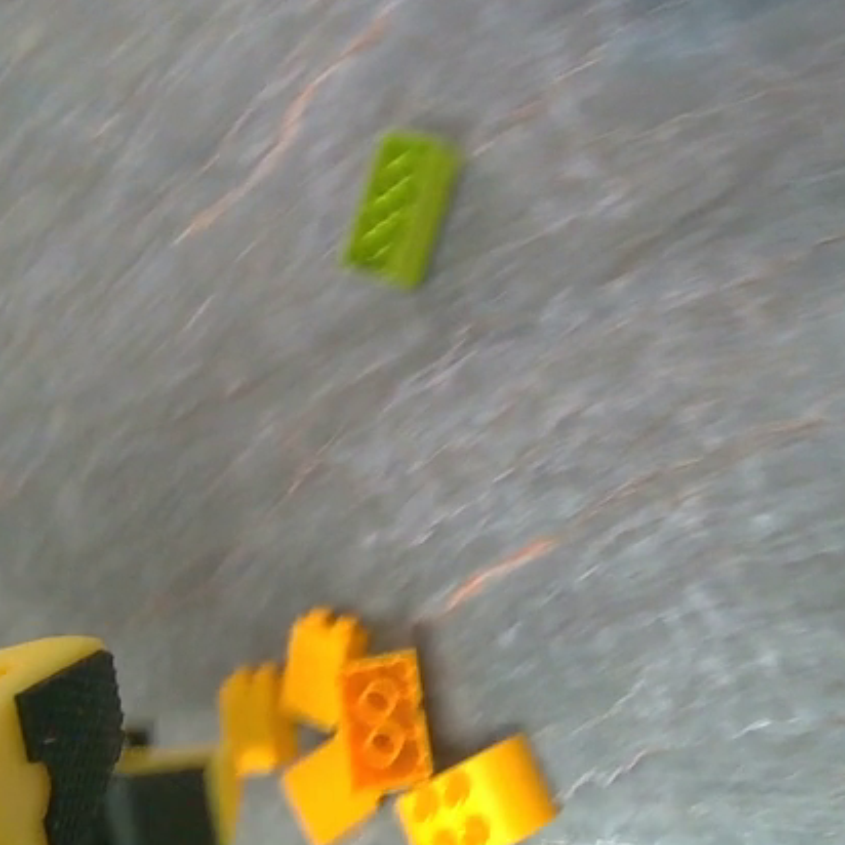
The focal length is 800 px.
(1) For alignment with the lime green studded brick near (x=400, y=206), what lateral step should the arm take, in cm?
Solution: left 4.7 centimeters
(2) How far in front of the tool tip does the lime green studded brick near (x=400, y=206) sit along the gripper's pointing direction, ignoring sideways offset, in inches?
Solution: 11.0 inches
